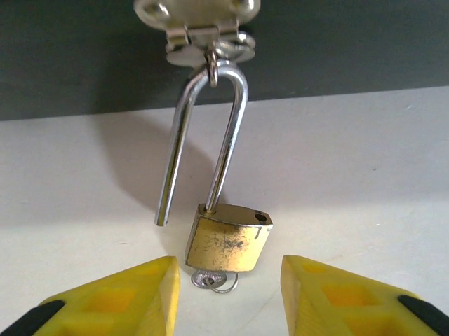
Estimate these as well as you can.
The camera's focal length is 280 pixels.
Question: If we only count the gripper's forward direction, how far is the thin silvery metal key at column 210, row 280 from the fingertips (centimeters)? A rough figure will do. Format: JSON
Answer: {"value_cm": 2}

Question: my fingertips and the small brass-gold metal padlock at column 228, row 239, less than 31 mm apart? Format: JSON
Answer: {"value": true}

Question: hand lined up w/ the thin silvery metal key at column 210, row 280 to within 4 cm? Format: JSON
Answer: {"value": true}

